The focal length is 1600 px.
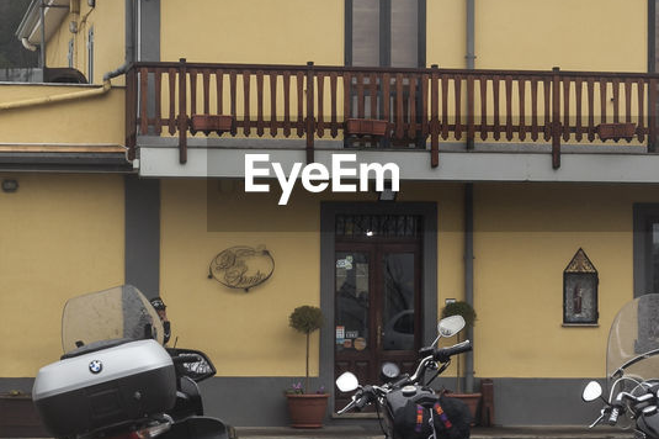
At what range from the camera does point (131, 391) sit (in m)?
6.98

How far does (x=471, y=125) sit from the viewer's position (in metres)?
19.4

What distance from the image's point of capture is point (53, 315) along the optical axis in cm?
1978

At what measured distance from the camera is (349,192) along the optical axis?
1998cm

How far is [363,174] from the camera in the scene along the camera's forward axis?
19.3 meters

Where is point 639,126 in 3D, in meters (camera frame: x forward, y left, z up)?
(19.69, -3.85, 1.15)

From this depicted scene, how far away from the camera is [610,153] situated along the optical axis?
19.4 metres

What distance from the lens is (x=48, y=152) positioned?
1973cm

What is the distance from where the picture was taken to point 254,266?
1989 cm

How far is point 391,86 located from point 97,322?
11936 mm

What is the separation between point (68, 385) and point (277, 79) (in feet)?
42.1

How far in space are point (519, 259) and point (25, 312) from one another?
6.12 metres

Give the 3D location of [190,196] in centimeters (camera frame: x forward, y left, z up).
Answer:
(1989, 170, 28)

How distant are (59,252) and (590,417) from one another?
6858mm

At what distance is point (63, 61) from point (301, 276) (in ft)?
37.7

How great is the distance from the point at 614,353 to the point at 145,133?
1157cm

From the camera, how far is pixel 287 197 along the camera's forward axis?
1970 centimetres

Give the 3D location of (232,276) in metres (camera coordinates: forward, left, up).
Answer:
(19.87, 1.19, -0.70)
